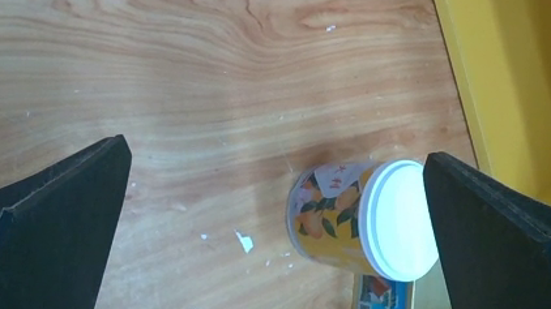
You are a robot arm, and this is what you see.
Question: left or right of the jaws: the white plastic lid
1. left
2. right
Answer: 2

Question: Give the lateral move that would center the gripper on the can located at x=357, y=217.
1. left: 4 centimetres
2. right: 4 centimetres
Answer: 2

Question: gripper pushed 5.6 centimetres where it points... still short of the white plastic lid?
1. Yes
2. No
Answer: 2

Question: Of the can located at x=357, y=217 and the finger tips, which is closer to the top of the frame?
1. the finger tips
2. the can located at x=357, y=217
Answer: 1

